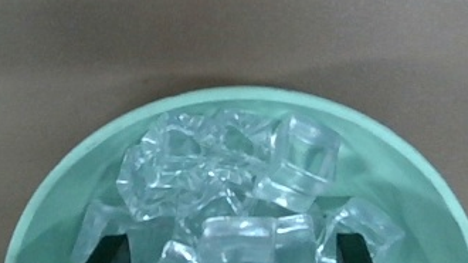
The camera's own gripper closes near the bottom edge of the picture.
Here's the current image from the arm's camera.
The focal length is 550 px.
Question: how to center the jaws on the ice at (298, 176)? left or right, up or down, how much
(in centimetres) Tell me briefly.
Answer: Shift it 2.1 cm to the right and 1.9 cm up.

